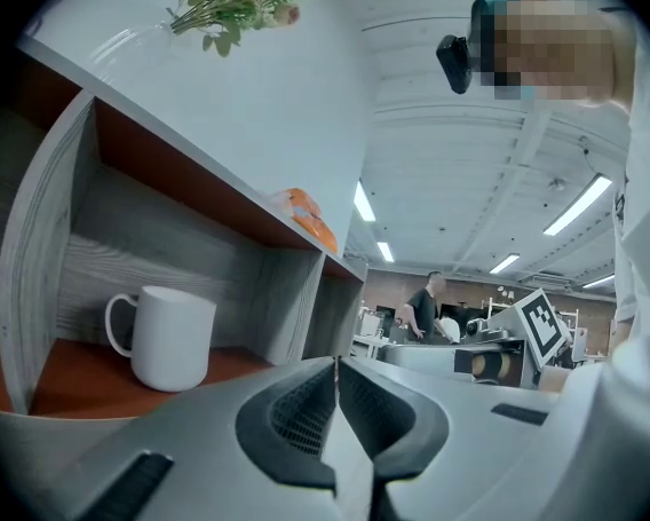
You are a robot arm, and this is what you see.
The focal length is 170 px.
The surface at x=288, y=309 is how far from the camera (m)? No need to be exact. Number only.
0.28
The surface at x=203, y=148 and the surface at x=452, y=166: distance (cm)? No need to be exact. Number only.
237
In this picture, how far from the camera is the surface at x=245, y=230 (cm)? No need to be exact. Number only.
26
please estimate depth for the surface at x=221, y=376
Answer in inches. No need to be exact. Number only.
7
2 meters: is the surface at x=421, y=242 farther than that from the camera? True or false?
True
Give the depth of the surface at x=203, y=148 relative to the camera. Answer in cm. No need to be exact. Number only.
21
